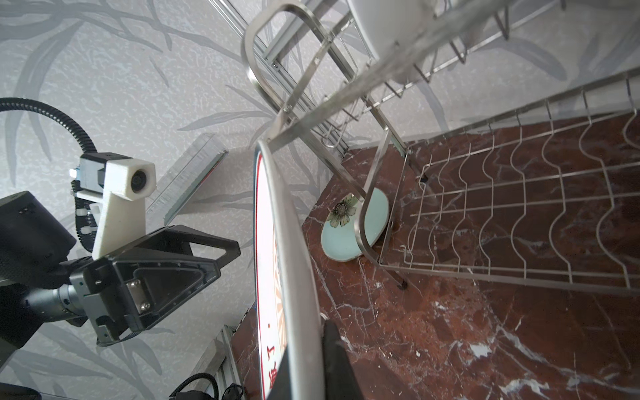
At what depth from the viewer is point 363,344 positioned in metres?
0.388

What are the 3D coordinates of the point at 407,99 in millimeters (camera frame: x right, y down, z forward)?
(241, -239, 562)

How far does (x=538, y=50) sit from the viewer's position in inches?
13.80

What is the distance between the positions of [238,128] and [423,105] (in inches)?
20.94

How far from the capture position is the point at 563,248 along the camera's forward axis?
0.280m

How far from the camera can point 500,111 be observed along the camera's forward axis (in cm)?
44.9

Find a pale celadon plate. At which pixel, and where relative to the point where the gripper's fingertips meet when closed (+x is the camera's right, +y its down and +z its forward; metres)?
(345, 239), offset (0.086, 0.037, 0.467)

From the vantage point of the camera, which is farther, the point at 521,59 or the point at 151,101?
the point at 151,101

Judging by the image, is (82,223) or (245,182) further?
(245,182)

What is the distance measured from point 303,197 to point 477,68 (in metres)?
0.590

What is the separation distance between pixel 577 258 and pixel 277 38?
72.6cm

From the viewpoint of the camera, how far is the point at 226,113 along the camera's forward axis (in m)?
0.694

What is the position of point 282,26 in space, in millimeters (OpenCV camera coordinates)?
(-78, -437, 599)

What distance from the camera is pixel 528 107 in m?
0.330

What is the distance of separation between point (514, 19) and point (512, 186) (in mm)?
237

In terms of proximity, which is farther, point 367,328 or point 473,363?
point 367,328

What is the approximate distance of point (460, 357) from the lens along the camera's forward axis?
291 mm

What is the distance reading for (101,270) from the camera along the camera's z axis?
187 millimetres
